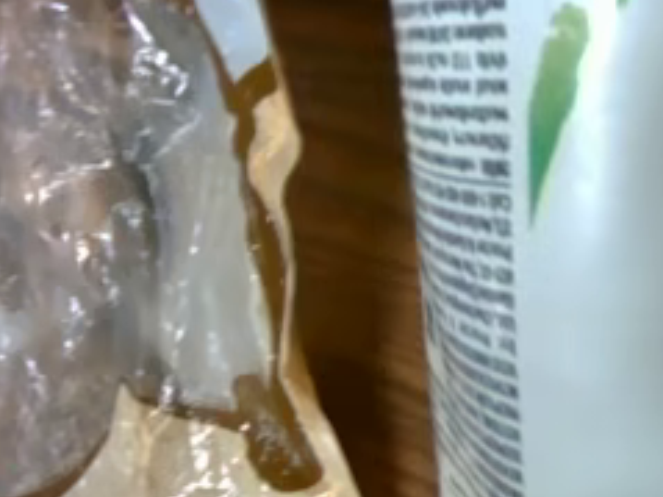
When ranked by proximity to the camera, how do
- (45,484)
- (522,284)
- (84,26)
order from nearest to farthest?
(522,284) < (84,26) < (45,484)

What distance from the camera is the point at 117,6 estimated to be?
148 millimetres

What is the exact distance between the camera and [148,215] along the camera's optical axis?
162 mm

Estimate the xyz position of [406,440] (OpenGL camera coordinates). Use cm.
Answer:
(1.3, -3.3, -15.4)

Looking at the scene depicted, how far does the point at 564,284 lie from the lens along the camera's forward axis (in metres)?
0.061

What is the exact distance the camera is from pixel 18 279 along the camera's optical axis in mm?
190

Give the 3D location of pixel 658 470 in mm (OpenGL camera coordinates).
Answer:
(23, -16, -60)

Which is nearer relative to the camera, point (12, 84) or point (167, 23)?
point (167, 23)

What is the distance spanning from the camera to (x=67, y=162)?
17.0 cm

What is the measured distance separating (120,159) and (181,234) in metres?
0.016

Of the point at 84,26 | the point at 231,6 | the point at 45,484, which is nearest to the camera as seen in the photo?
the point at 231,6

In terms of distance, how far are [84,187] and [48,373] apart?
0.043 m

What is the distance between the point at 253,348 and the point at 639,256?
10.1 centimetres

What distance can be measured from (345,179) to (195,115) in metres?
0.025

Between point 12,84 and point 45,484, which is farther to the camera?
point 45,484

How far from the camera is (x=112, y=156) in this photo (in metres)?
0.162

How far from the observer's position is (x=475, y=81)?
2.57 inches

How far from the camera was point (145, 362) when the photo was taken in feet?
0.569

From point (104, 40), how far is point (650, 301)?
0.115 meters

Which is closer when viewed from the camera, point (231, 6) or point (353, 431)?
point (231, 6)

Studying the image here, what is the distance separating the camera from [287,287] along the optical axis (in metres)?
0.145

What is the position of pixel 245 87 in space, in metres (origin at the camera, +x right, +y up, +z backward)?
(-0.011, 0.022, -0.134)
